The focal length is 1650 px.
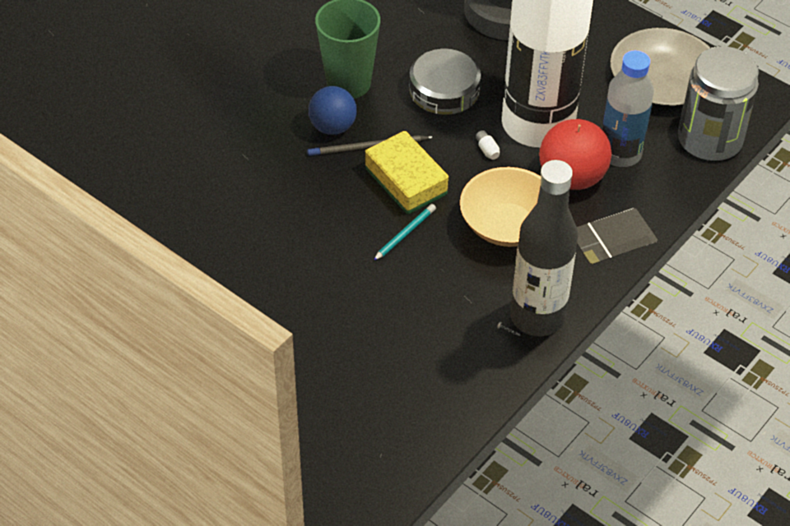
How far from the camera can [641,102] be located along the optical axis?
1.849 m

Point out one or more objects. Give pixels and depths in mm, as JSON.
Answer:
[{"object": "sponge", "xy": [406, 172], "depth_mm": 1876}, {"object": "bottle", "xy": [629, 109], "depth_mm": 1855}]

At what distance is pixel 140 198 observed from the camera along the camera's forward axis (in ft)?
6.199

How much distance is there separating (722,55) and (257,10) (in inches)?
23.40

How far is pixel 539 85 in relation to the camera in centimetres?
186.9

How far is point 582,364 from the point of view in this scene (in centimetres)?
274.9

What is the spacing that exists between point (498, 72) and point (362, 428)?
21.51 inches

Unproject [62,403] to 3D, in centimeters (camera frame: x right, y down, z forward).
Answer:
(-30.5, 12.9, 151.0)

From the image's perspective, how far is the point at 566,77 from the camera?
1.865 metres

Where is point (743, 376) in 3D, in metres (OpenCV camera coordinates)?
(0.579, 0.189, 2.737)

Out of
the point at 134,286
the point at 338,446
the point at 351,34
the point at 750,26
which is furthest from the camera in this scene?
the point at 750,26

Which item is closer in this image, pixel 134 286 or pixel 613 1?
pixel 134 286

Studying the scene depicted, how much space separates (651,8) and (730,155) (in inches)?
56.29

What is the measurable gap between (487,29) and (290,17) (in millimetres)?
251

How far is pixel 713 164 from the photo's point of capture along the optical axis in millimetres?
1933

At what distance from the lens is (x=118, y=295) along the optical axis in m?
1.265

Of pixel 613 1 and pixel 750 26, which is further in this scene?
pixel 750 26

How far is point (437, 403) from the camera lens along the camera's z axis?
1.717 meters
